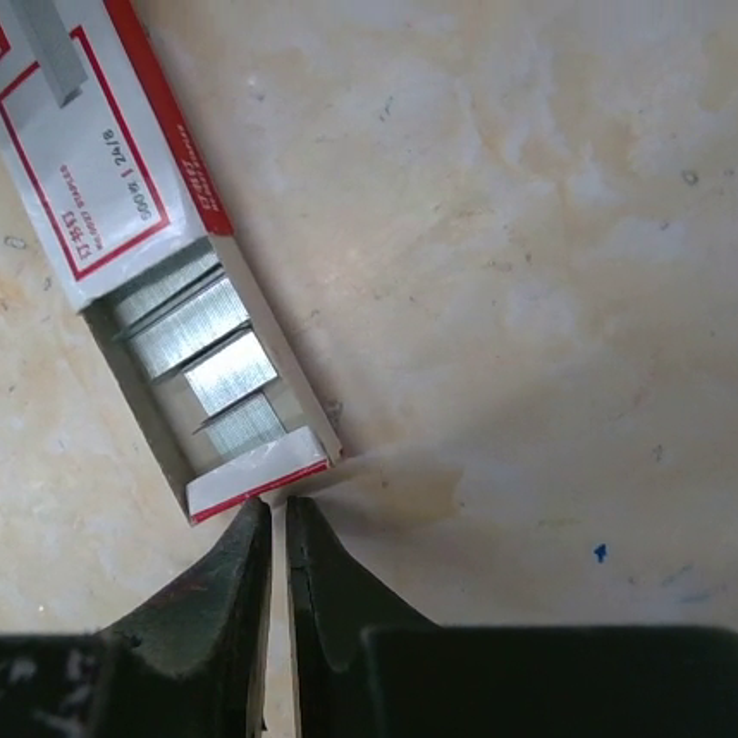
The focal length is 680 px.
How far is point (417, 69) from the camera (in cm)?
12.3
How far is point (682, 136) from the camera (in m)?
0.111
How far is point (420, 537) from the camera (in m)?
0.143
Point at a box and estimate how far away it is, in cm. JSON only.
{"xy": [76, 95], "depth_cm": 13.5}
